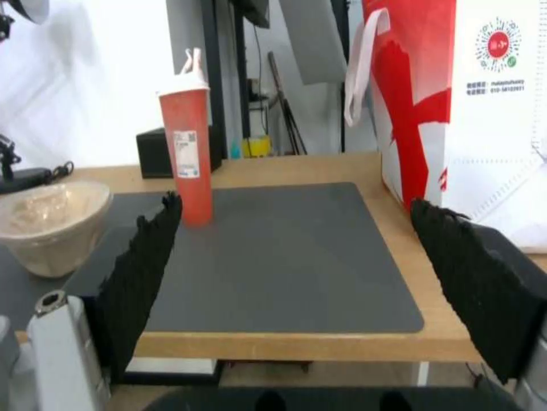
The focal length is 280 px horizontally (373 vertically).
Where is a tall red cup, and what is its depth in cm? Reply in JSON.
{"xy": [187, 151], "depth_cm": 45.7}
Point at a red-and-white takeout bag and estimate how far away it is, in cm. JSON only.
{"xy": [455, 96], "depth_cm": 33.3}
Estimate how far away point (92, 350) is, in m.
0.067
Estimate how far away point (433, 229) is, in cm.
11.0
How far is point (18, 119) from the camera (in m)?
0.983
